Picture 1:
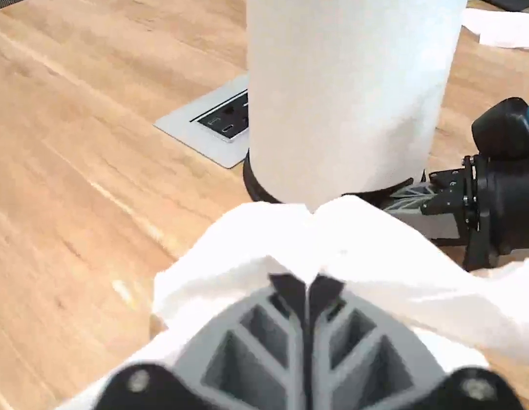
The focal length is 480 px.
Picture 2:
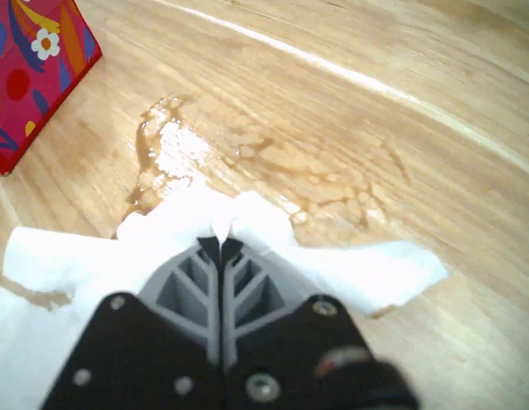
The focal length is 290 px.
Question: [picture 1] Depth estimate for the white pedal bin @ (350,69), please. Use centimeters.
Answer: The picture puts the white pedal bin @ (350,69) at a depth of 30.9 cm.

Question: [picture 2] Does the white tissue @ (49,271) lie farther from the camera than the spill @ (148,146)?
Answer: no

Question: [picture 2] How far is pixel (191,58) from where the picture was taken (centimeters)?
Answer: By my estimate, pixel (191,58) is 18.5 cm from the camera.

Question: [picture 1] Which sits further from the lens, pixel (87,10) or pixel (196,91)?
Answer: Comparing pixel (196,91) with pixel (87,10), the object at greater depth is pixel (87,10).

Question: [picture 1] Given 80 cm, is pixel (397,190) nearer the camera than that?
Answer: yes

